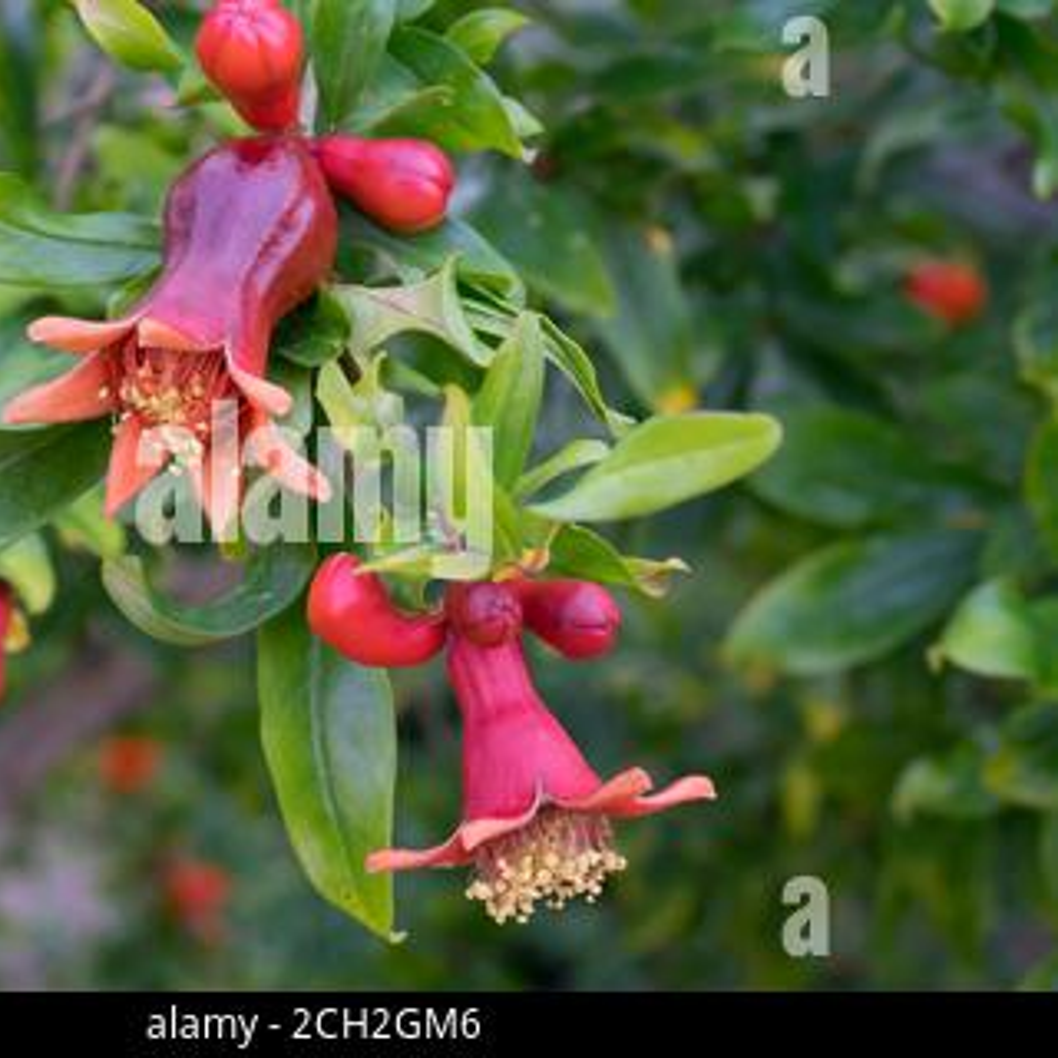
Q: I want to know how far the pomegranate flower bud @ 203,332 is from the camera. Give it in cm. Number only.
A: 28.7
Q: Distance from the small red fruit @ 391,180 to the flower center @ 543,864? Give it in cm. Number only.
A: 7.2
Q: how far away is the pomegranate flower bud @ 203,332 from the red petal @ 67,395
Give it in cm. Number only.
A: 1.6
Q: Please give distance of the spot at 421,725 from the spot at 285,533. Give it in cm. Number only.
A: 32.9
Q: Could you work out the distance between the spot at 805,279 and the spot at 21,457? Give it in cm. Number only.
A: 20.1
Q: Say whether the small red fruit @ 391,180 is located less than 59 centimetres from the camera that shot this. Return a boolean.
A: True
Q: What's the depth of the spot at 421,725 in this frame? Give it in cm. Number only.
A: 63.6
